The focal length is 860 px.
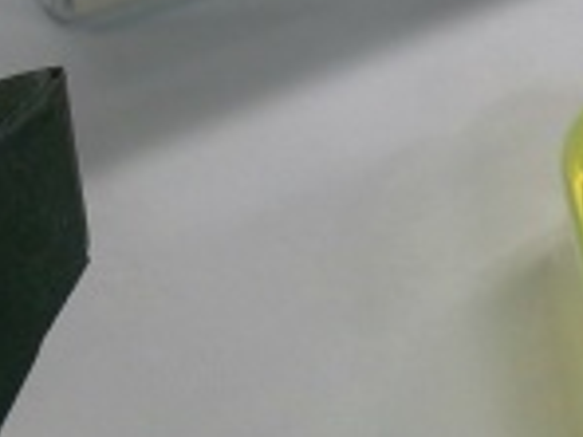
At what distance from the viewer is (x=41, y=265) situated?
9.7 centimetres

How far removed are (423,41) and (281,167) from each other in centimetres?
6.3

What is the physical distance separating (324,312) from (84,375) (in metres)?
0.058

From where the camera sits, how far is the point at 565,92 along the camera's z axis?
0.253m

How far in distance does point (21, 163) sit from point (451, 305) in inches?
5.80

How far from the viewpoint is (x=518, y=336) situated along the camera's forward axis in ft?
0.712

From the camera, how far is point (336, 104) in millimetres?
243

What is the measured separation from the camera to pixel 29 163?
9.4 cm

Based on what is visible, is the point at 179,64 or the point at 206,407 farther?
the point at 179,64

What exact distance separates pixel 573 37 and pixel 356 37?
0.070 m

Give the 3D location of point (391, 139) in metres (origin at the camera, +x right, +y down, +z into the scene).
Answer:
(0.029, -0.022, 0.239)

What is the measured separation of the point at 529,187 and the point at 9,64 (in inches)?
5.85

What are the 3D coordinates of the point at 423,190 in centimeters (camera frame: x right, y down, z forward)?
(3.6, -0.8, 23.3)

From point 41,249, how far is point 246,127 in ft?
0.471

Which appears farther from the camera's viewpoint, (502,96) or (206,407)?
(502,96)

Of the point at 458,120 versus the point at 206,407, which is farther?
the point at 458,120

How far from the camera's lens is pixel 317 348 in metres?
0.211

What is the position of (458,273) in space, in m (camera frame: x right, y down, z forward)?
(0.044, 0.014, 0.223)

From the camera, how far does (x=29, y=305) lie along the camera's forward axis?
9.5cm

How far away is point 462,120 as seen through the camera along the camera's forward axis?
24.5 cm

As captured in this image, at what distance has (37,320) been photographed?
0.316 feet
